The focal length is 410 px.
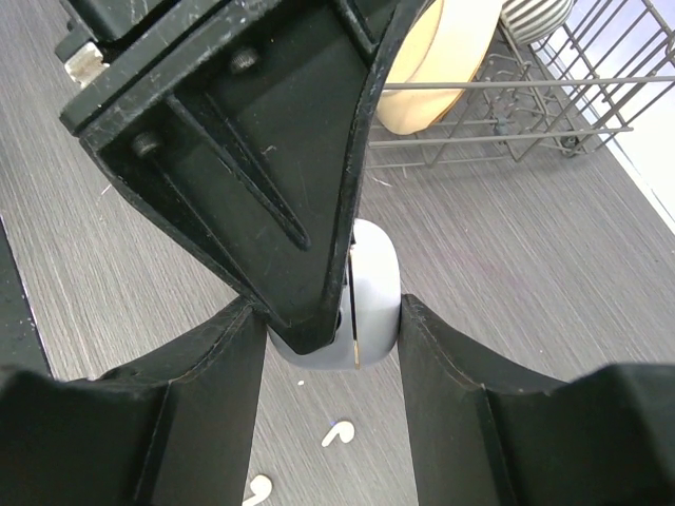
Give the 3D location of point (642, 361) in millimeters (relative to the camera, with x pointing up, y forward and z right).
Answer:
(-122, 458, 340)

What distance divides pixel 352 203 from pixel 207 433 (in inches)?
2.38

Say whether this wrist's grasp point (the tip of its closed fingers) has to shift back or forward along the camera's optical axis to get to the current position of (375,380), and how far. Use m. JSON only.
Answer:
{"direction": "forward", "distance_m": 0.251}

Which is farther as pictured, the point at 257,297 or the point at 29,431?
the point at 257,297

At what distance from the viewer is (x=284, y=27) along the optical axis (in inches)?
3.25

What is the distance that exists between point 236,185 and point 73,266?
36.8 centimetres

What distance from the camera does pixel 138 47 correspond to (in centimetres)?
7.9

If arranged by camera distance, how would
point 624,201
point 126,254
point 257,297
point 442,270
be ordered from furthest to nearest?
point 624,201, point 442,270, point 126,254, point 257,297

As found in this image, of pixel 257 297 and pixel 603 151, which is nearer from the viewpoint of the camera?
pixel 257 297

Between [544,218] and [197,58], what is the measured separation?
50.4 centimetres

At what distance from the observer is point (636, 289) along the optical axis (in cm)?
48.8

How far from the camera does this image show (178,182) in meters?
0.099

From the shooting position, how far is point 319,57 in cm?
8.8

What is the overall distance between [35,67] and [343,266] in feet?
1.711

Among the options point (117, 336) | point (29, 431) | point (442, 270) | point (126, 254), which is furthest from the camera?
point (442, 270)

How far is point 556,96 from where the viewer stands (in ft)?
1.829

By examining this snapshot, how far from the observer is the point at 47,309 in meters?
0.372

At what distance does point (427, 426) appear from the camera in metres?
0.090

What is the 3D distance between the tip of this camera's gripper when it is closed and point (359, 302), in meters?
0.026

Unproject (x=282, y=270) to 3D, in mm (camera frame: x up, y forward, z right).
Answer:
(-5, 113, -16)

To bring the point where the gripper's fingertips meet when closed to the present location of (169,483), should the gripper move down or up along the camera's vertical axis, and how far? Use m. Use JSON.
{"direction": "down", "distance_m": 0.020}

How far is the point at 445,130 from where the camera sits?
51.6 cm

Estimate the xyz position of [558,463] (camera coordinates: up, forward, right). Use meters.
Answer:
(-0.022, 0.043, 0.023)

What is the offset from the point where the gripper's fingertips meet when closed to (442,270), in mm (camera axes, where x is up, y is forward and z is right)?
(-2, 304, 116)

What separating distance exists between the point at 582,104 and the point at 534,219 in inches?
8.30

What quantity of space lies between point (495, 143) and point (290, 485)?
1.480 feet

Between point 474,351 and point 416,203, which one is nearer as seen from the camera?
point 474,351
